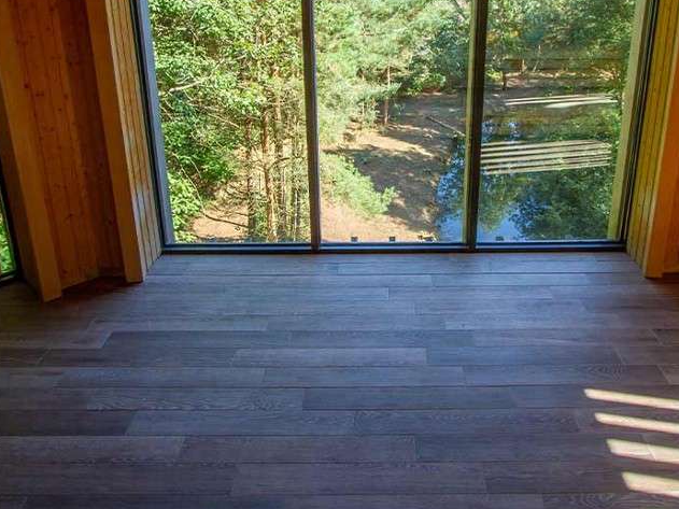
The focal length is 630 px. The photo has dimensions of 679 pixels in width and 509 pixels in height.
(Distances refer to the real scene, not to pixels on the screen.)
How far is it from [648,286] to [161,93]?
3.95 metres

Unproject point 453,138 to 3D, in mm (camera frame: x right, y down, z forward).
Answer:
(753, -765, 4067)

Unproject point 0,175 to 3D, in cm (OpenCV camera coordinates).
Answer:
(-193, -46, 378)

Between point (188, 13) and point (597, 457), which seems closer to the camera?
point (597, 457)

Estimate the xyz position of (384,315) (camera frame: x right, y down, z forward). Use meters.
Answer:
(0.26, 0.33, 3.51)

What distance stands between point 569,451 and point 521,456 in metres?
0.20

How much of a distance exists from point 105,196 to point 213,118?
5.99ft

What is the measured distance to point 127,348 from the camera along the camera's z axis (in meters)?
3.32

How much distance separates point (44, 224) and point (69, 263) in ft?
1.02

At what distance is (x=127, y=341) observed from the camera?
337 cm

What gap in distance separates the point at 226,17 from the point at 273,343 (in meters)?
3.15

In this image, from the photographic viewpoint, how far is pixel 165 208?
429 cm

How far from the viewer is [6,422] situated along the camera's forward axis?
2.83 metres

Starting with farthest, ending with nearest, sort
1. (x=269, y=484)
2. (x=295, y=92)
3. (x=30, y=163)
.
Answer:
1. (x=295, y=92)
2. (x=30, y=163)
3. (x=269, y=484)

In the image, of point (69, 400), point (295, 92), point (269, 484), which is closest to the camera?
point (269, 484)

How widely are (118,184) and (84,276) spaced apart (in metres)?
0.64

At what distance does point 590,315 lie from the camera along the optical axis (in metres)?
3.41

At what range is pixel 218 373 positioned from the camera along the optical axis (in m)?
3.08

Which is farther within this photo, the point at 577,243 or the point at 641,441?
the point at 577,243

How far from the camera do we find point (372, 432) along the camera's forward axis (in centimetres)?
266

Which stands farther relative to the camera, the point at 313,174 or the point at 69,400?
the point at 313,174

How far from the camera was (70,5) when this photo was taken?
342cm

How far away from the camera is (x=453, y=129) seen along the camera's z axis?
4036mm
